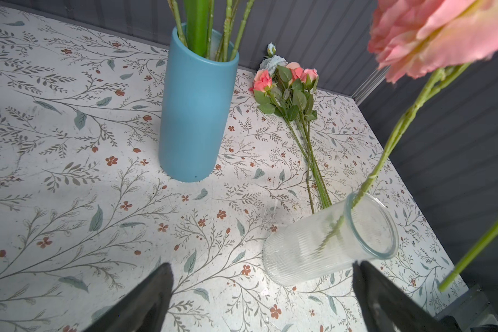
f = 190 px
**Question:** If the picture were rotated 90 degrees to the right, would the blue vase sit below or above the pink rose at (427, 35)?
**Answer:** Above

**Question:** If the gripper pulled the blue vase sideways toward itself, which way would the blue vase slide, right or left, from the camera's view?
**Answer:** Right

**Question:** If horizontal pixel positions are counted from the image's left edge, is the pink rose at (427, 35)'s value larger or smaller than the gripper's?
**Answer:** Larger

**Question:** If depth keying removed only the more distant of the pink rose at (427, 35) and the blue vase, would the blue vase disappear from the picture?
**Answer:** Yes

